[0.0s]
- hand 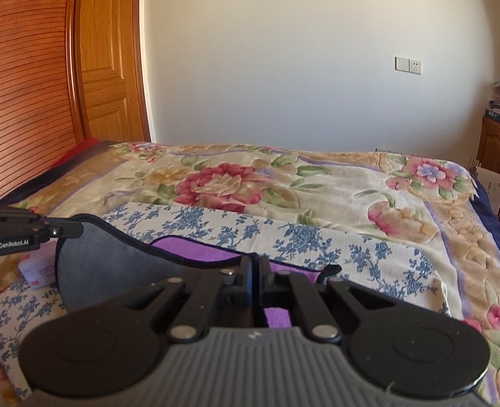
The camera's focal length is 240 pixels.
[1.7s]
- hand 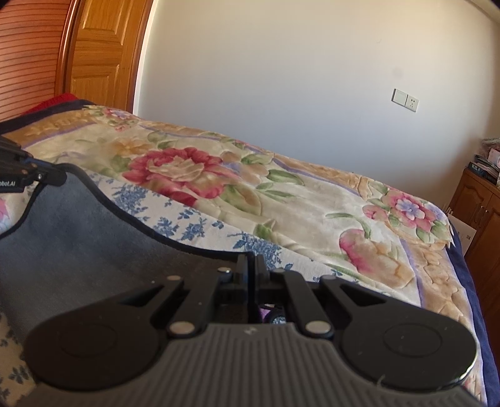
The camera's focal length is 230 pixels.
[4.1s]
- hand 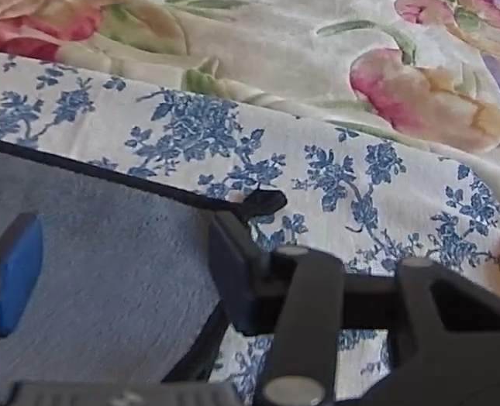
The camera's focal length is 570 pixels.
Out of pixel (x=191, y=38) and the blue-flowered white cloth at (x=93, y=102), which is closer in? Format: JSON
{"estimate": "blue-flowered white cloth at (x=93, y=102)"}
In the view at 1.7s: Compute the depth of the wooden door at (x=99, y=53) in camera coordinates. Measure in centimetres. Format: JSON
{"estimate_cm": 106.0}
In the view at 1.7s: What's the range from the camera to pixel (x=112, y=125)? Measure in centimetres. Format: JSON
{"estimate_cm": 67.8}
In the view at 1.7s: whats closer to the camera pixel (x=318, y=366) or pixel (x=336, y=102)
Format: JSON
{"estimate": "pixel (x=318, y=366)"}
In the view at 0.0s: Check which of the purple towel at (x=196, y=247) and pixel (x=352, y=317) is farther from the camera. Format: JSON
{"estimate": "purple towel at (x=196, y=247)"}
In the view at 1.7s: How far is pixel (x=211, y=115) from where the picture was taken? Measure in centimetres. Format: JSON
{"estimate_cm": 149.7}
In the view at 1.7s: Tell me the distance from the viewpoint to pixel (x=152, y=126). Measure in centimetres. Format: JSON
{"estimate_cm": 75.5}
